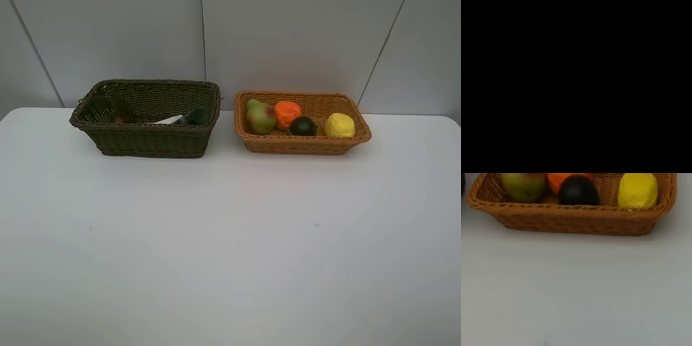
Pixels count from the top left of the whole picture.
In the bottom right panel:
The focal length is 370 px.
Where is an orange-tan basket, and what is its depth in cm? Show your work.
Pixel: (573, 218)
Endpoints: (472, 183), (676, 188)
Size in pixels = √((676 − 472)² + (188 − 183)²) = 204 px
Actual size ≈ 29.3 cm
Distance from the camera = focal length × actual size ÷ size in pixels = 370 × 29.3 ÷ 204 = 53.1 cm
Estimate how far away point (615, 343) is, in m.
0.429
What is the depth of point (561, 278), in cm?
50.4
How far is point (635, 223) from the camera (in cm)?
51.3
